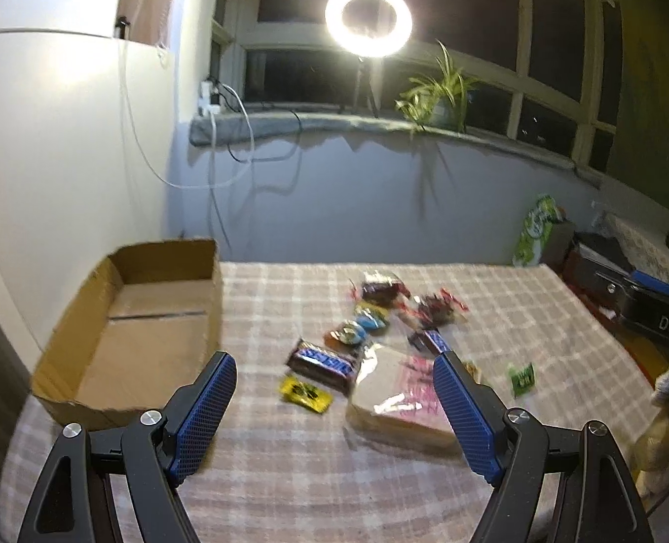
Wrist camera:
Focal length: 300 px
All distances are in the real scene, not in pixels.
> how far away is the spot at (350, 141) from the spot at (139, 203)
Reply in plain English.
It's about 0.543 m.
> the spot at (350, 141) further from lens than the spot at (347, 59)
Answer yes or no.
No
> What distance is the spot at (375, 495) from the camera at? Reply in plain English.
Depth: 0.183 m.
